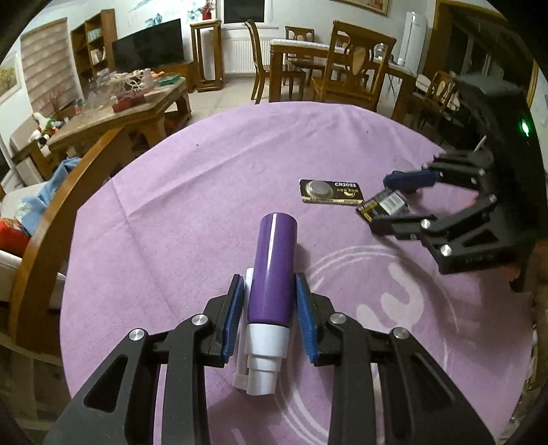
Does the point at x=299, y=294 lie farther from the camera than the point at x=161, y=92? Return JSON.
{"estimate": false}
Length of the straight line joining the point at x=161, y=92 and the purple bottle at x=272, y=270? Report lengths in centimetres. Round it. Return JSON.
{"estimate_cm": 175}
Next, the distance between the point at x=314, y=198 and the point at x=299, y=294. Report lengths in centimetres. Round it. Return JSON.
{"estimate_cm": 10}
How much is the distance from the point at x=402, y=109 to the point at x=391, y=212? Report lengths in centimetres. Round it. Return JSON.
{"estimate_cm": 218}
